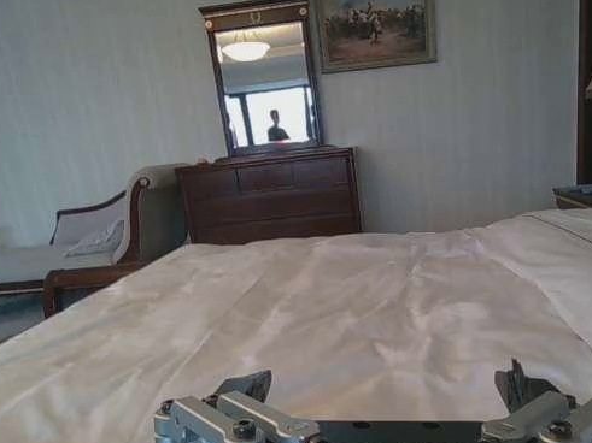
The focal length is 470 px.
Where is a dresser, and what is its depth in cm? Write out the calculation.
Location: (283, 195)
Endpoints: (184, 206), (357, 188)
Span in pixels = √((357 − 184)² + (206 − 188)²) = 174 px
Real span ≈ 114.5 cm
Distance = focal length × real span ÷ span in pixels = 470 × 114.5 ÷ 174 = 309.3 cm
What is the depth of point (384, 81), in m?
3.29
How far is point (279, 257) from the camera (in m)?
1.35
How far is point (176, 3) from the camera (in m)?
3.21
